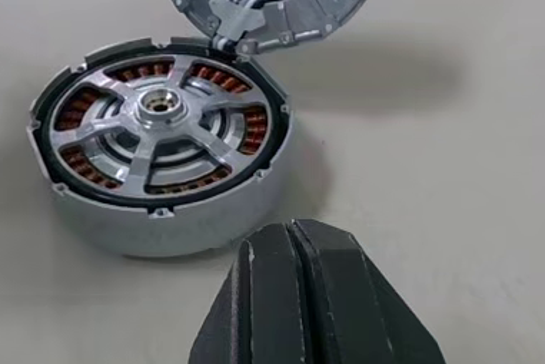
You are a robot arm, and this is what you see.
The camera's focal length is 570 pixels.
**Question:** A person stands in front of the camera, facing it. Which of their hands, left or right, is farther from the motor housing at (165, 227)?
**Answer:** Left

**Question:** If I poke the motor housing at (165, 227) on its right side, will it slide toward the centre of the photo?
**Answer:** No

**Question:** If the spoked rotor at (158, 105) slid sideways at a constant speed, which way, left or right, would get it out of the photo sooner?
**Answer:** Left

